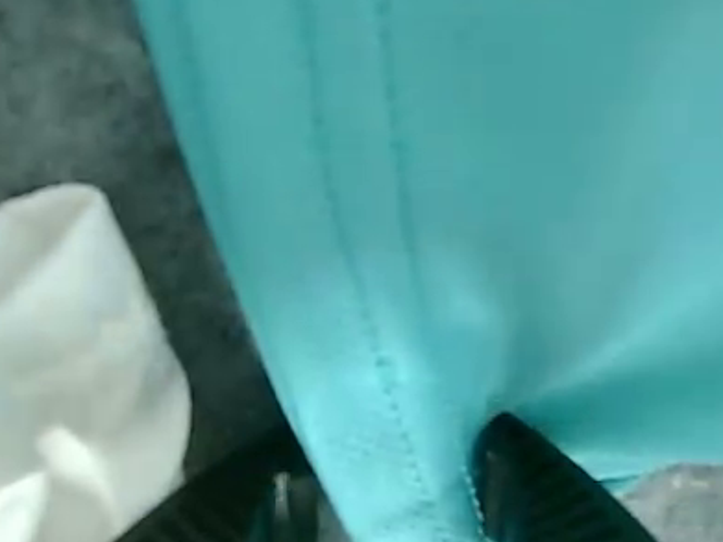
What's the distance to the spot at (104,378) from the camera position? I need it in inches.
3.5
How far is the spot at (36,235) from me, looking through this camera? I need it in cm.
8.2
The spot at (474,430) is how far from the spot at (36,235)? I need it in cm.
6.6
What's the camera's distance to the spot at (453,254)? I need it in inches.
3.9
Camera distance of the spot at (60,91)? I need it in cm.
8.2
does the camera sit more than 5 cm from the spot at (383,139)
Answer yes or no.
Yes
